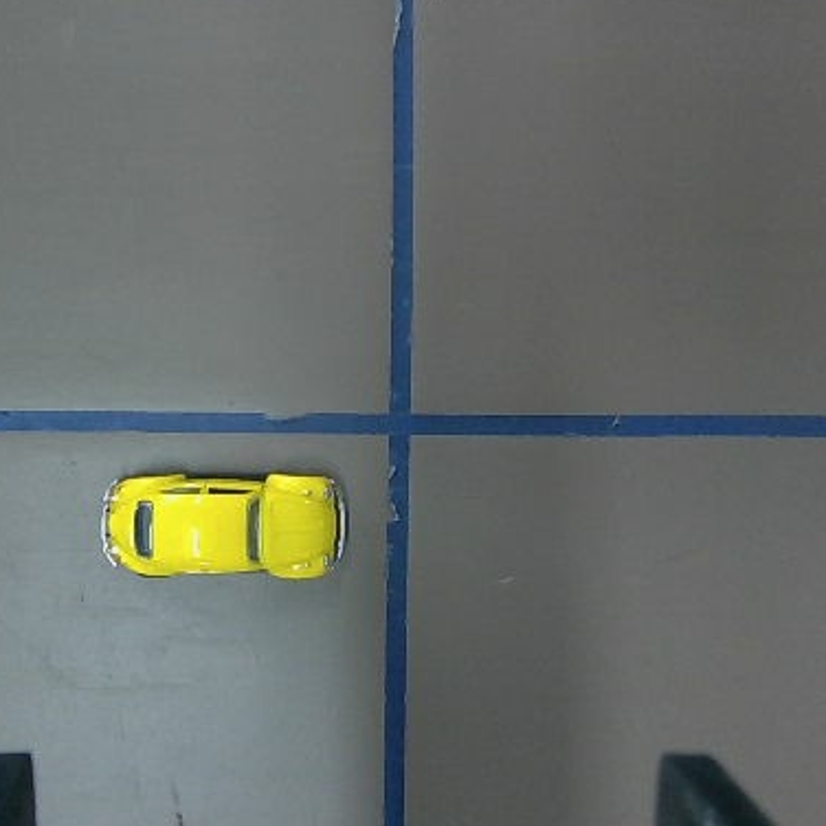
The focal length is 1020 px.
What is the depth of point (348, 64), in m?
0.484
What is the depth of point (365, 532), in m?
0.491
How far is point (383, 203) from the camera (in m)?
0.485
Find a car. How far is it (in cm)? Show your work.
Position in the image: (225, 528)
Endpoints: (102, 526), (345, 526)
Size in pixels = 345 - 102 = 243 px
Actual size ~ 11.5 cm
Distance from the camera = focal length * actual size / size in pixels = 1020 * 11.5 / 243 = 48.3 cm
